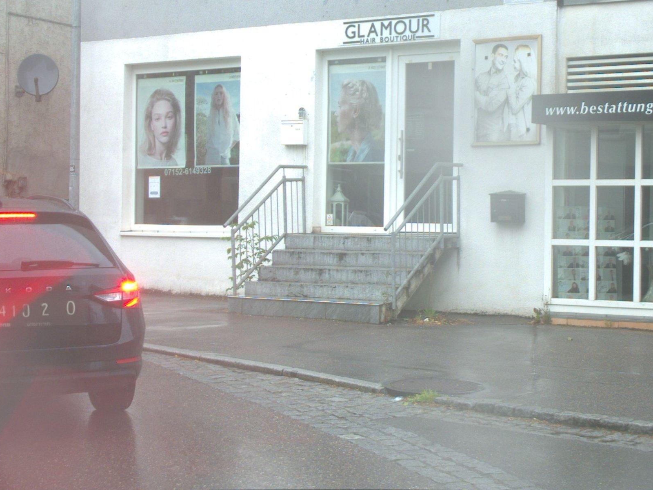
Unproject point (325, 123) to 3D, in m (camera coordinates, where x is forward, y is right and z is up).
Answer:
(18.07, -0.01, 1.56)

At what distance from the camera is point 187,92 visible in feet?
64.6

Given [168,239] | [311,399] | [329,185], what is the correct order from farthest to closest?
[168,239], [329,185], [311,399]

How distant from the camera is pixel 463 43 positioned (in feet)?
56.0

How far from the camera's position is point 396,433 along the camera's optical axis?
9.14 metres

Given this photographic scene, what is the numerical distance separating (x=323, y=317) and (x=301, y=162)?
9.83 ft

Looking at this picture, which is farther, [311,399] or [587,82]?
[587,82]

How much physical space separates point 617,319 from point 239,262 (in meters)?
5.60

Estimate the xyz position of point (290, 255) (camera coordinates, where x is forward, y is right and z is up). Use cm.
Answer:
(1727, -44, -13)

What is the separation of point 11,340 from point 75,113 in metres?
16.1

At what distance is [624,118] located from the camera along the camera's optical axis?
15.4m

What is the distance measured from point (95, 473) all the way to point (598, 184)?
8627 mm

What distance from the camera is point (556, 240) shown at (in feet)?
52.2

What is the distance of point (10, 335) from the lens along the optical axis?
834cm

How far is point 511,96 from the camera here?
16.5 meters

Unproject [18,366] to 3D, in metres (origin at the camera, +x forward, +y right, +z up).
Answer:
(8.39, -1.85, -0.73)

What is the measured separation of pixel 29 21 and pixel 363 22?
7.46m

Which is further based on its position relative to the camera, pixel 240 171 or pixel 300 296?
pixel 240 171

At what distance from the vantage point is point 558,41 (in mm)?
16149

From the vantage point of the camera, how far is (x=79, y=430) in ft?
27.8

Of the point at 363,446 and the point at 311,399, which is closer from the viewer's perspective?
the point at 363,446

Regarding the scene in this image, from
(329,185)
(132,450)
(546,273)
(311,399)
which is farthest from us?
(329,185)

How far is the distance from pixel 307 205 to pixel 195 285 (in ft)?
7.15
